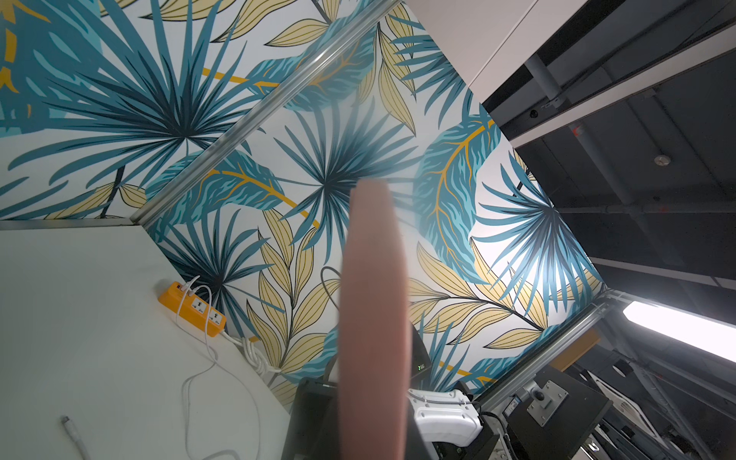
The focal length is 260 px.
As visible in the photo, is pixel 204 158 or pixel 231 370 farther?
pixel 204 158

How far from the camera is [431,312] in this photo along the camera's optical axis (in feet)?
2.505

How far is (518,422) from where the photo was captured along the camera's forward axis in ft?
2.538

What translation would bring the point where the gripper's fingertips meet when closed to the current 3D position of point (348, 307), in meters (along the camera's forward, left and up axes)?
(-0.034, 0.005, 0.033)

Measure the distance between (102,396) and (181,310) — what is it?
0.223m

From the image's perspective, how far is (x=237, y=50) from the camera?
20.95 inches

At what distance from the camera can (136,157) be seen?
568mm

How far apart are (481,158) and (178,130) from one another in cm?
77.1

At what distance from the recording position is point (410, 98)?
73.4 centimetres

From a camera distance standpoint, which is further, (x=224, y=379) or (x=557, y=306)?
(x=557, y=306)

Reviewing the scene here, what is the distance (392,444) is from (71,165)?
709 millimetres

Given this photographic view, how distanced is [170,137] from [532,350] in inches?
43.61

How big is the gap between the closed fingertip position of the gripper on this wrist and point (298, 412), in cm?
16.9

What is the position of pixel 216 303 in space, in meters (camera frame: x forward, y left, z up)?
(0.764, 0.450, -0.207)

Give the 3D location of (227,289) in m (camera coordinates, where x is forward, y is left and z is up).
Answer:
(0.761, 0.413, -0.168)

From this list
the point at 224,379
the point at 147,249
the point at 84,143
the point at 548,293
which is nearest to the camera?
the point at 84,143

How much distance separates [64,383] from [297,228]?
1.619 ft

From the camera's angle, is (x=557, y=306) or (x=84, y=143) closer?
(x=84, y=143)

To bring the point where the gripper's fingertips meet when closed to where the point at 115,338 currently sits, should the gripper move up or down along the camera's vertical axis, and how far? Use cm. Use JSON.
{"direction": "down", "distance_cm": 13.9}

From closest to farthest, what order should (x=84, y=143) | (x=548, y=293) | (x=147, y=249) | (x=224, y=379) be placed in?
(x=84, y=143), (x=224, y=379), (x=147, y=249), (x=548, y=293)

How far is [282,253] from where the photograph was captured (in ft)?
2.475

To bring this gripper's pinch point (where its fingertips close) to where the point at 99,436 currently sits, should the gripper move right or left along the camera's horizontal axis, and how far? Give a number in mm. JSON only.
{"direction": "left", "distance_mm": 390}

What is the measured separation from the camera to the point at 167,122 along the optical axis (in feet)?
1.817

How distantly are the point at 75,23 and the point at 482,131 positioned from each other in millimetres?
805

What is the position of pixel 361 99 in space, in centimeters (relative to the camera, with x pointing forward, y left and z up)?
(73.7, 1.8, 34.7)

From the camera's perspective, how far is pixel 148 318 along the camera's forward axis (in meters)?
0.553

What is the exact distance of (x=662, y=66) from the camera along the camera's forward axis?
4.091 feet
